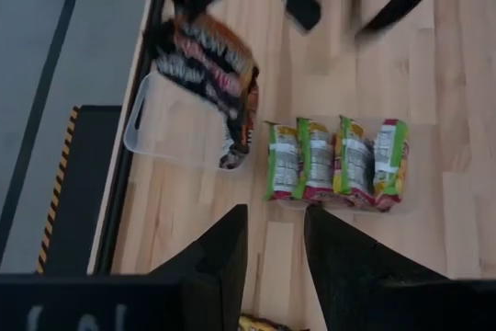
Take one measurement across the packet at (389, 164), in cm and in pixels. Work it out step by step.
Actual size ≈ 3.6 cm
Opposite edges: (375, 164), (406, 164)
Size in the image = 406 − 375 = 31 px
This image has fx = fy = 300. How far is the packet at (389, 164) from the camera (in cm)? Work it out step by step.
Distance from the camera = focal length × actual size ÷ size in the image = 300 × 3.6 ÷ 31 = 34.8 cm
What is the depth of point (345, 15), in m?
0.577
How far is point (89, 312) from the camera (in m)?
0.035
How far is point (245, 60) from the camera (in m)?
0.342
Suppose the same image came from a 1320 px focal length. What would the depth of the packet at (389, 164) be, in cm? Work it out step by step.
Distance from the camera = focal length × actual size ÷ size in the image = 1320 × 3.6 ÷ 31 = 153.3 cm
